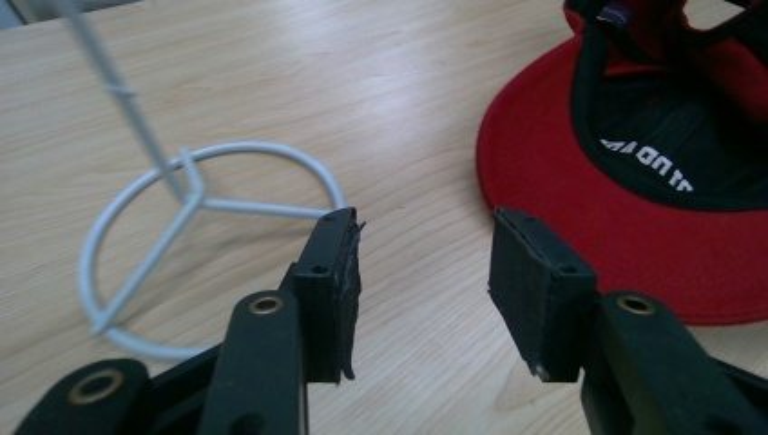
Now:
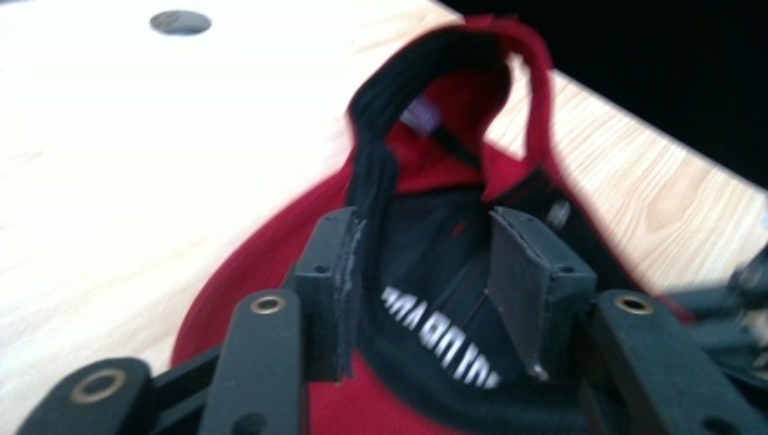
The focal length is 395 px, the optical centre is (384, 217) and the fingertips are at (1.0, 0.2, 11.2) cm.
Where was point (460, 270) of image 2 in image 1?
[664, 120]
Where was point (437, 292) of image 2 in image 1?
[644, 135]
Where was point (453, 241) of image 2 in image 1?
[651, 107]
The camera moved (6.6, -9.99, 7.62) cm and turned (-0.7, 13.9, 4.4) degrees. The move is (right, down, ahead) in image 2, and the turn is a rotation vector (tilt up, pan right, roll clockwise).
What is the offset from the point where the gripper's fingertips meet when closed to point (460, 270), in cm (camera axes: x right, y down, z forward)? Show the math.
In image 1: (664, 120)
Lens distortion: small
Corrected for the turn = (664, 120) rotated by (0.7, -13.9, -4.4) degrees = (533, 112)
Disparity in y = 112 - 270 = -158 px
Pixels from centre = 112 - 217 = -105 px
Depth = (focal length * move down - pixels from centre * move ahead) / disparity = (395 * (-9.99) - (-105) * 7.62) / (-158) = (-3946.05 - (-800.1)) / (-158) = -3145.95 / (-158) = 19.9 cm
Right of the camera = (x - centre x) * depth / focal length = (460 - 384) * 19.9 / 395 = 3.8 cm
Down from the camera = (y - centre y) * depth / focal length = (270 - 217) * 19.9 / 395 = 2.7 cm
Offset = (right, down, depth) - fingertips = (3.8, 2.7, 19.9) - (1.0, 0.2, 11.2) = (2.8, 2.5, 8.7) cm
Between the fingers? no
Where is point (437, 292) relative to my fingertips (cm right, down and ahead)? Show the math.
In image 1: (644, 135)
Lens distortion: small
Corrected for the turn = (644, 135) rotated by (0.7, -13.9, -4.4) degrees = (518, 125)
Disparity in y = 125 - 292 = -167 px
Pixels from centre = 125 - 217 = -92 px
Depth = (focal length * move down - pixels from centre * move ahead) / disparity = (395 * (-9.99) - (-92) * 7.62) / (-167) = (-3946.05 - (-701.04)) / (-167) = -3245.01 / (-167) = 19.4 cm
Right of the camera = (x - centre x) * depth / focal length = (437 - 384) * 19.4 / 395 = 2.6 cm
Down from the camera = (y - centre y) * depth / focal length = (292 - 217) * 19.4 / 395 = 3.7 cm
Offset = (right, down, depth) - fingertips = (2.6, 3.7, 19.4) - (1.0, 0.2, 11.2) = (1.6, 3.5, 8.2) cm
Between the fingers? no
